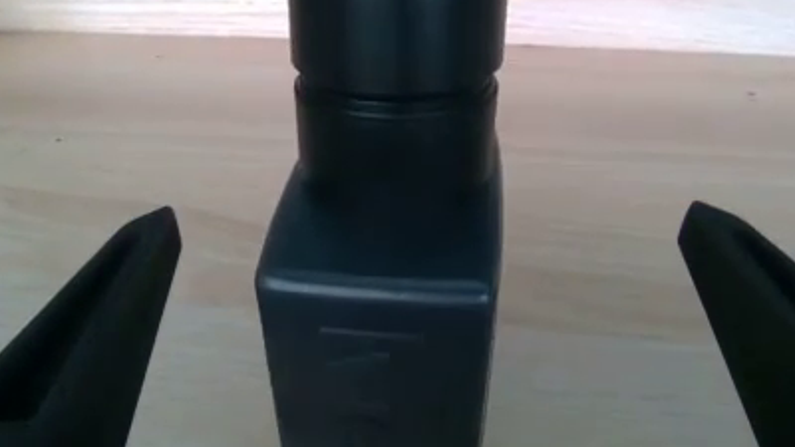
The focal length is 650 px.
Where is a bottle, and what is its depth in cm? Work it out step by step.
Position in the image: (390, 372)
Edges: (264, 242), (498, 255)
Span in pixels = √((498 - 264)² + (255 - 242)²) = 234 px
Actual span ≈ 3.2 cm
Distance from the camera = focal length × actual span / span in pixels = 650 × 3.2 / 234 = 8.9 cm
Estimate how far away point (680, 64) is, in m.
0.403
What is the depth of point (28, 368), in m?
0.081
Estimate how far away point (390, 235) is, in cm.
9.0
